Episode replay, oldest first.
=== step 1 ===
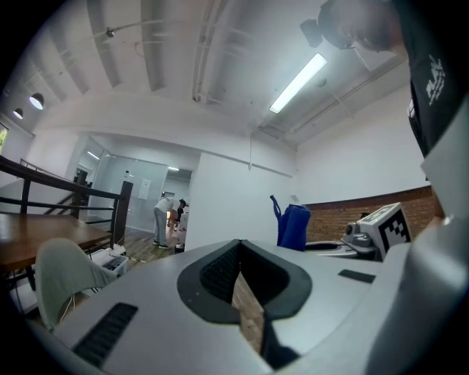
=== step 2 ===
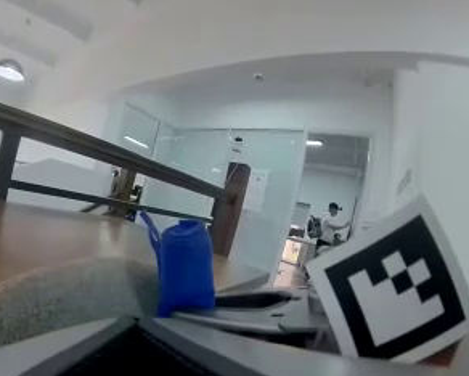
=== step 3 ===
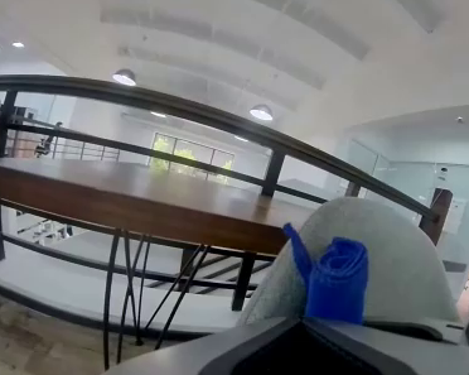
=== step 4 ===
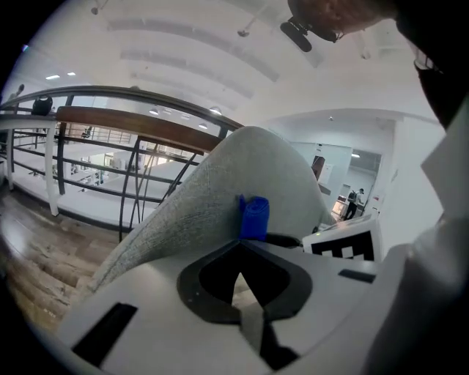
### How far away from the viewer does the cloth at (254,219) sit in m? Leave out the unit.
0.17

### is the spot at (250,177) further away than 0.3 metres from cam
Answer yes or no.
No

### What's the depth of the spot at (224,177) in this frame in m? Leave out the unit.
0.14

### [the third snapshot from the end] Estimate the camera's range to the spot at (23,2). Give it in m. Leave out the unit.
2.37

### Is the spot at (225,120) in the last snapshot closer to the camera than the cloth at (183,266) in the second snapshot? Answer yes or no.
No

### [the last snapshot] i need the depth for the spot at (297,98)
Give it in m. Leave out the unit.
1.96

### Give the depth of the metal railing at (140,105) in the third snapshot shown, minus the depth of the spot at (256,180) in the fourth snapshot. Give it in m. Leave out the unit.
0.60

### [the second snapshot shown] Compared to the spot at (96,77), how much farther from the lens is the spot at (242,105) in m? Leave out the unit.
1.11

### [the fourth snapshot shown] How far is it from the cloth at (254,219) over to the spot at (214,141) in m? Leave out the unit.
0.15

